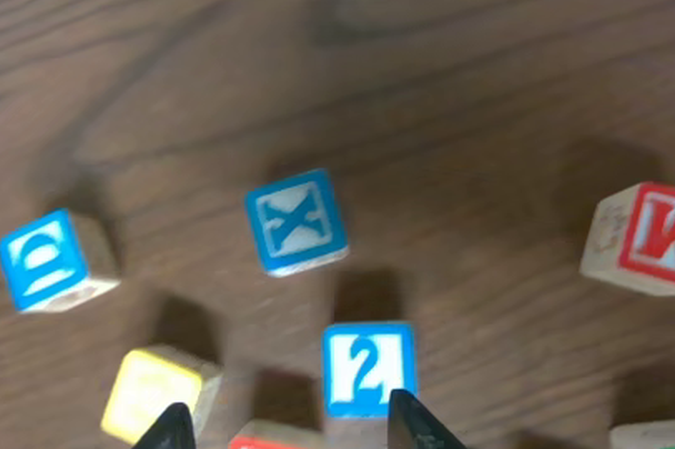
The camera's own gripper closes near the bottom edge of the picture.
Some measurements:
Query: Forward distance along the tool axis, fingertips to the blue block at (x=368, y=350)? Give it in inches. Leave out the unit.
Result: 3.1
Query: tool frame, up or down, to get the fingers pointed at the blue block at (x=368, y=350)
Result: down
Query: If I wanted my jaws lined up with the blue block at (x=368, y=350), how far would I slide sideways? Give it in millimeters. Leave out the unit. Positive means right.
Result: 31
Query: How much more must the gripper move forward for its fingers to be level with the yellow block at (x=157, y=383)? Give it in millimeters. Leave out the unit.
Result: 83
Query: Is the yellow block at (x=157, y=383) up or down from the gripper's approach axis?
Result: down
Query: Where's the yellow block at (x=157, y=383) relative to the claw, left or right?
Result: left
